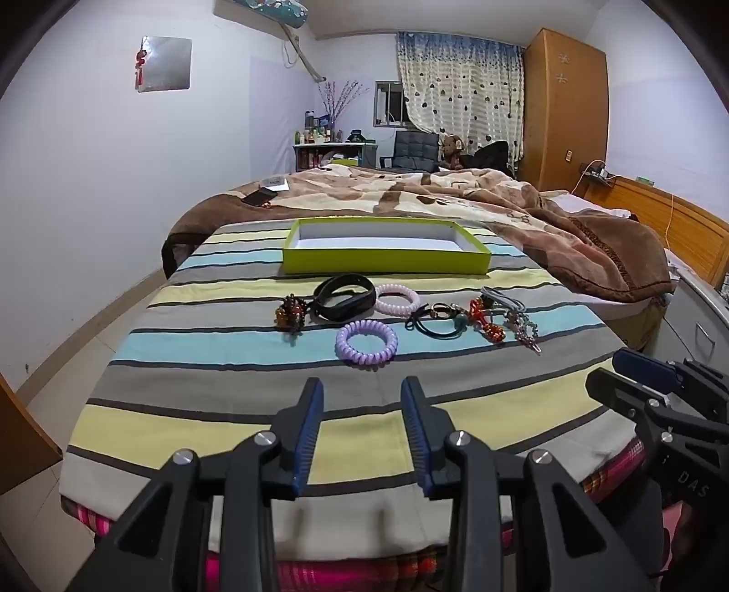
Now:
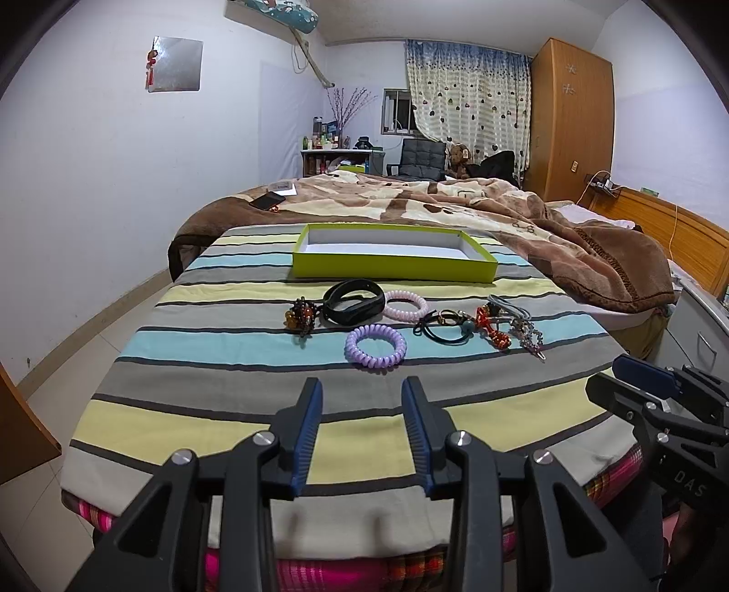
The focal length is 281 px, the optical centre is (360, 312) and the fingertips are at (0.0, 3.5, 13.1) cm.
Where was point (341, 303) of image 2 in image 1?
[332, 299]
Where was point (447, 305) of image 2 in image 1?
[440, 298]
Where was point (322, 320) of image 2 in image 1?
[312, 317]
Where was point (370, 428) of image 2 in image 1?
[361, 426]
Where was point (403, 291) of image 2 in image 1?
[395, 284]
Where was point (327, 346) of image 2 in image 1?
[318, 343]
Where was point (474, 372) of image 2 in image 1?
[467, 367]
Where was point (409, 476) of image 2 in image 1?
[400, 475]
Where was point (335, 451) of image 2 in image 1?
[325, 450]
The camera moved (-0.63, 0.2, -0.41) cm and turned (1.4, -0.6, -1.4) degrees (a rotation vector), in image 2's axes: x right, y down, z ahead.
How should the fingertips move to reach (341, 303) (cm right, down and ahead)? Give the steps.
In image 1: (332, 299)
Lens distortion: small
Without the rotation = (332, 299) rotated by (-1.4, 0.6, 1.4) degrees = (335, 305)
Shift in x = 335 - 341 = -6 px, too small to triangulate
Depth ≈ 30.0 cm
Right of the camera = (x - centre x) * depth / focal length = (341 - 360) * 30.0 / 281 = -2.0 cm
Down from the camera = (y - centre y) * depth / focal length = (303 - 312) * 30.0 / 281 = -1.0 cm
From the fingertips = (right, down, depth) - fingertips = (-2.0, -1.0, 30.0) - (0.0, 3.5, 13.1) = (-2.0, -4.5, 16.9) cm
Between the fingers? no
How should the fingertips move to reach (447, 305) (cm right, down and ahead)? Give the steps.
In image 1: (440, 298)
Lens distortion: small
Without the rotation = (440, 298) rotated by (-1.4, 0.6, 1.4) degrees = (443, 307)
Shift in x = 443 - 447 = -4 px, too small to triangulate
Depth ≈ 31.1 cm
Right of the camera ≈ 10.0 cm
Down from the camera ≈ -0.9 cm
From the fingertips = (right, down, depth) - fingertips = (10.0, -0.9, 31.1) - (0.0, 3.5, 13.1) = (10.0, -4.4, 18.0) cm
Between the fingers? no
